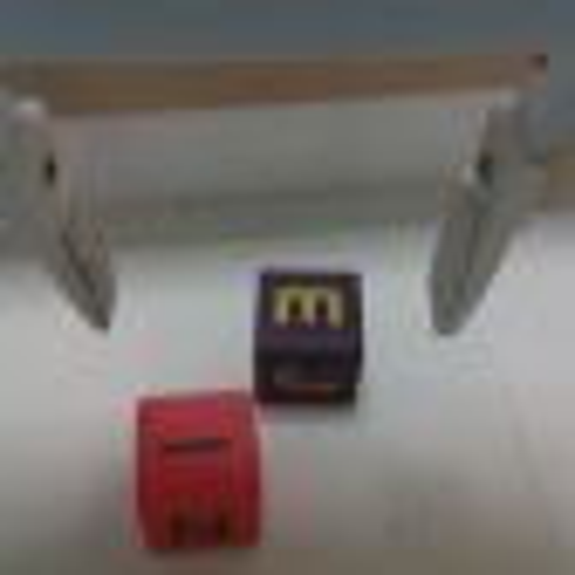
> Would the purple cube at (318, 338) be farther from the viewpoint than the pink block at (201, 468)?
yes
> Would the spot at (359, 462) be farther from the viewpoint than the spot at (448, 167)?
no
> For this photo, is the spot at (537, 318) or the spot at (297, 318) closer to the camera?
The spot at (297, 318), by the look of it.
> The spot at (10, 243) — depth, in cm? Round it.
That's 29 centimetres.
